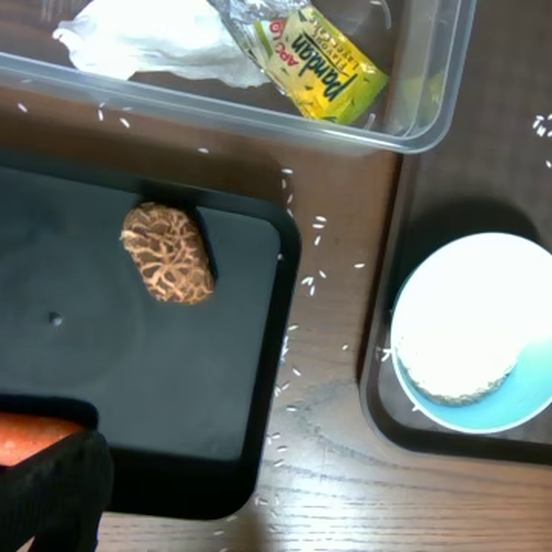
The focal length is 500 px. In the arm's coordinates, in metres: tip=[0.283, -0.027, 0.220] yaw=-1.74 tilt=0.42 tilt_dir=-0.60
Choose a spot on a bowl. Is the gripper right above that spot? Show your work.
Bowl: at (491, 284)
Spot straight below the gripper: (281, 305)
Offset right in the picture ~ 0.133 m
Offset up in the picture ~ 0.013 m
Picture right, in the arm's axes = (cos(yaw), sin(yaw)) = (cos(-1.74), sin(-1.74)) = (-0.168, -0.986)
Picture up, in the arm's axes = (-sin(yaw), cos(yaw)) = (0.986, -0.168)
Move = offset right * picture right + offset up * picture up = 0.133 * (-0.168, -0.986) + 0.013 * (0.986, -0.168) = (-0.010, -0.133) m
Target = tip + move = (0.283, -0.027) + (-0.010, -0.133) = (0.273, -0.160) m
Length of the move = sqrt((-0.010)**2 + (-0.133)**2) = 0.133 m
Lined up (within 0.02 m)? 0.133 >= 0.02, so no
